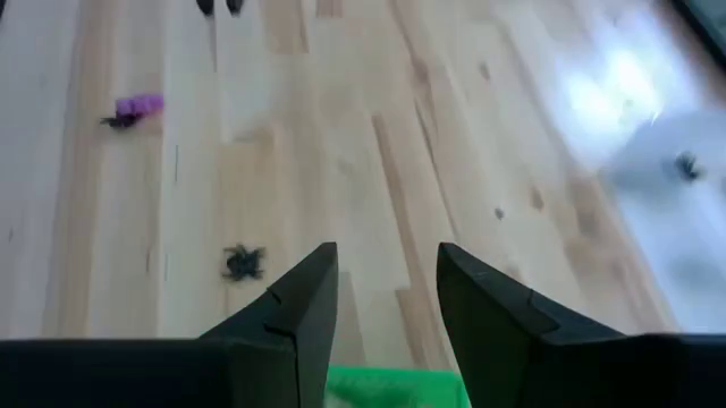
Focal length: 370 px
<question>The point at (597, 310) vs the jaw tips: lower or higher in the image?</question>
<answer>lower</answer>
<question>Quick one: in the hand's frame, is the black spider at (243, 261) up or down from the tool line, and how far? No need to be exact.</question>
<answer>down: 3 inches</answer>
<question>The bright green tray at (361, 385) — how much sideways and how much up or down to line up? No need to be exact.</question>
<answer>left: 0 inches, down: 4 inches</answer>
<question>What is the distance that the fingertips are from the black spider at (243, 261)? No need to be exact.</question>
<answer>7 inches</answer>
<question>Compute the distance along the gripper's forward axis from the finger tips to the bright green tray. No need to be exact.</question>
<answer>2 inches</answer>
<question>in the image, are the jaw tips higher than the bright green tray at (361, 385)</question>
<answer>yes</answer>
